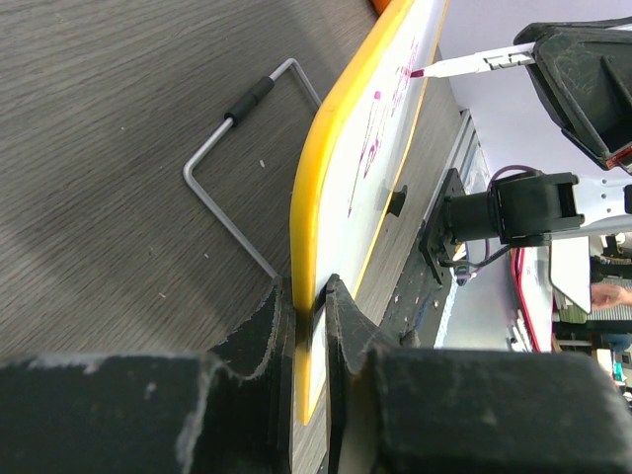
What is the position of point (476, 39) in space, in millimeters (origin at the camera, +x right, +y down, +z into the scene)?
(266, -332, 640)

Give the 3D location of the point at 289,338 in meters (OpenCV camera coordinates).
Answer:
(-0.007, 0.026, 0.103)

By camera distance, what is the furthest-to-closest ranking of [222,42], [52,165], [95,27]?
1. [222,42]
2. [95,27]
3. [52,165]

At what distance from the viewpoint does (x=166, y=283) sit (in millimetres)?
199

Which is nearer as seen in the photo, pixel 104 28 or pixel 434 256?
pixel 104 28

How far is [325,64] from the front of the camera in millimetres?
349

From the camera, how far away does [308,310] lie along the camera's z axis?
11.5 centimetres

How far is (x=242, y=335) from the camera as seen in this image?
92 millimetres

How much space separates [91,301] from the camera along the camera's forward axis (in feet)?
0.556

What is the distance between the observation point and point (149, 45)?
0.686 feet

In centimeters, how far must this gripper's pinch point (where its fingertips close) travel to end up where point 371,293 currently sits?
22.2

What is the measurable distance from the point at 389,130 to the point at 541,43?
0.292 feet

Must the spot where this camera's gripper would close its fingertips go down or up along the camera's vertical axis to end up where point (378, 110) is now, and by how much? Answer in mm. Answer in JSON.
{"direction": "up", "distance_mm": 63}

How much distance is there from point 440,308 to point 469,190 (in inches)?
10.59

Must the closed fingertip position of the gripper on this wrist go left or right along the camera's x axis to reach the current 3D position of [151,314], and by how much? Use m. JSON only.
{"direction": "left", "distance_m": 0.078}

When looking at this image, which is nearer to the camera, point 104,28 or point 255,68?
point 104,28

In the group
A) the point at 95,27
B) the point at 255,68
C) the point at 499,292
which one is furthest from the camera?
the point at 499,292

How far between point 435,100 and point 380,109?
1.685 feet

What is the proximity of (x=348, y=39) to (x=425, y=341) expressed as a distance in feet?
1.085

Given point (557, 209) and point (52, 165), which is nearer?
point (52, 165)

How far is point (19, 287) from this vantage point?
0.490 feet

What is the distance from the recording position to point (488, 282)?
2.246 ft

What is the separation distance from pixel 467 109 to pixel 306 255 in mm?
733

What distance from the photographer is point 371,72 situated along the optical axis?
0.321 feet

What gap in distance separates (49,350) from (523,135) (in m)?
0.791

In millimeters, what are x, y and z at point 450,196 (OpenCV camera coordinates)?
(182, -59, 525)

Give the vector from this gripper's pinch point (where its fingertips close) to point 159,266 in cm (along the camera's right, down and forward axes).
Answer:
(-7.7, -0.4, 4.8)
